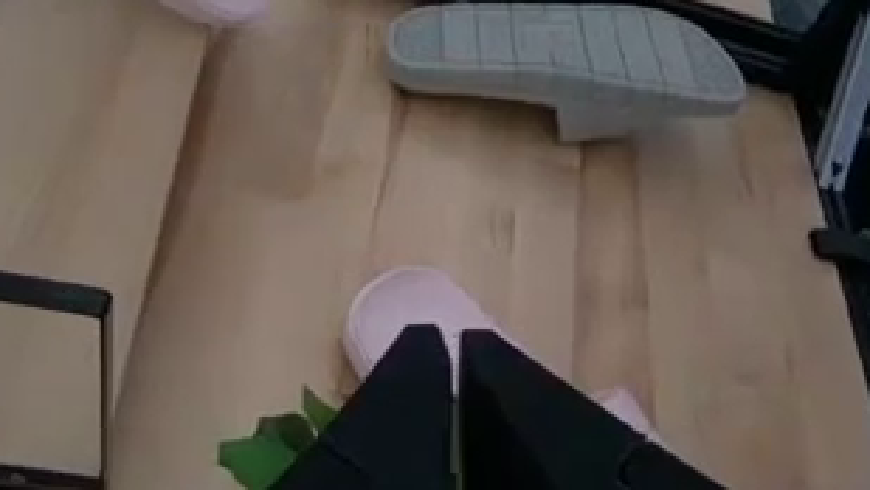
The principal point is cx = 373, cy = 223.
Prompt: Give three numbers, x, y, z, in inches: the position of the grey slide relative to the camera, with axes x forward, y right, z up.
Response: 25.1, 7.0, 4.2

